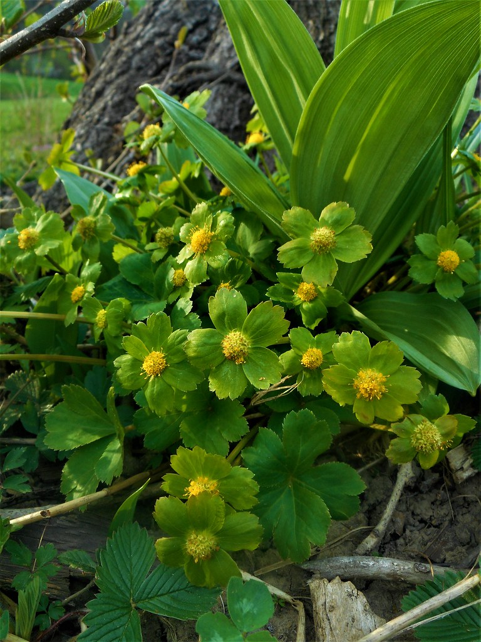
To fit around the green stem at pixel column 179, row 178, the fingers should spread 0.2 cm.
To fit around the flower cluster at pixel column 322, row 242, the fingers should spread 3.5 cm.
To fit around the piece of dead wood at pixel column 375, row 568, the fingers should spread 0.8 cm.
Measured from the camera, the farther of the green stem at pixel column 179, row 178 and the piece of dead wood at pixel column 375, row 568 is the green stem.
